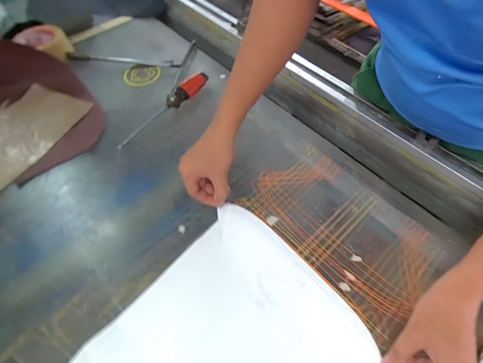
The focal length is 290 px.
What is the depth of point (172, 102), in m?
0.571
